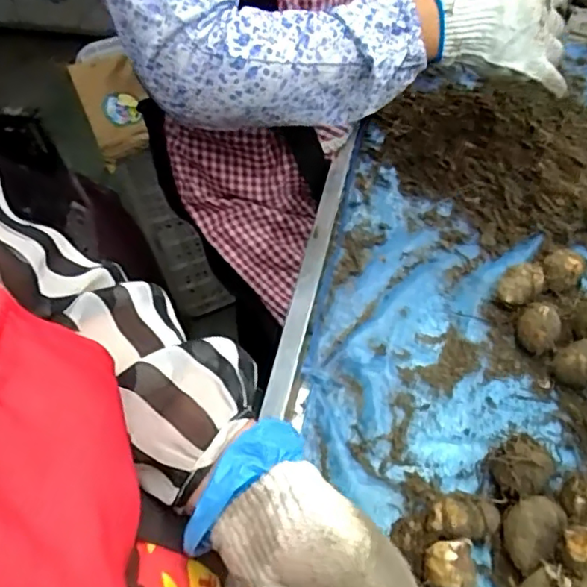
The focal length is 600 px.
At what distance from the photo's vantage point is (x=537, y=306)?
0.50 metres

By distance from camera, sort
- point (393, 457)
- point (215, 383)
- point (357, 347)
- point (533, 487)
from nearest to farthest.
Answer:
point (215, 383) < point (533, 487) < point (393, 457) < point (357, 347)

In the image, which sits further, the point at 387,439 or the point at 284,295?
the point at 284,295

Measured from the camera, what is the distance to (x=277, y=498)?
30.1 centimetres

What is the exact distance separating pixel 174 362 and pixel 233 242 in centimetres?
34.3

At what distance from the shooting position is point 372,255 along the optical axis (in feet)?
1.92

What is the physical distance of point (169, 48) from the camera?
0.46 m

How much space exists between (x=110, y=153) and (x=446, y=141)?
649 millimetres

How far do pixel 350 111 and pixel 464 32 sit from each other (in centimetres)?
11.5

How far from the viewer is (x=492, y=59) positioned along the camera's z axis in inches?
19.33

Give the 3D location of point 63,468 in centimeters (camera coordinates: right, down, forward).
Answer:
(-8.4, 6.4, 23.1)

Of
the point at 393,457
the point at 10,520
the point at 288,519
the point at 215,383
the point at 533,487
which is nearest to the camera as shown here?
the point at 10,520

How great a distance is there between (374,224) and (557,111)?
0.938 ft

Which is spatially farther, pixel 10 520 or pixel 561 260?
pixel 561 260

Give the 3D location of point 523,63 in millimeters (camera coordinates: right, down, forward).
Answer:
(200, -198, 493)

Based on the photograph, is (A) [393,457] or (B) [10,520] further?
(A) [393,457]

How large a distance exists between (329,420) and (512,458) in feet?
0.47

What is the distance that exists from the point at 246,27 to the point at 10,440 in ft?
1.19

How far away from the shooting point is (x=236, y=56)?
460mm

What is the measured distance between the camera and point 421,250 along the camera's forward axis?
1.906ft

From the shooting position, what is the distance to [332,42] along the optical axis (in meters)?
0.47

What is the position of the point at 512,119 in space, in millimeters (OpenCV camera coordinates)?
(251, -199, 655)

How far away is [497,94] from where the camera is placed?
692 millimetres
